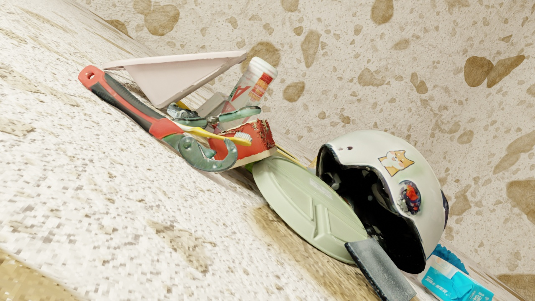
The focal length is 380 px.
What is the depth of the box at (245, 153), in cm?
63.3
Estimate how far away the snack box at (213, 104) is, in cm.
91.3
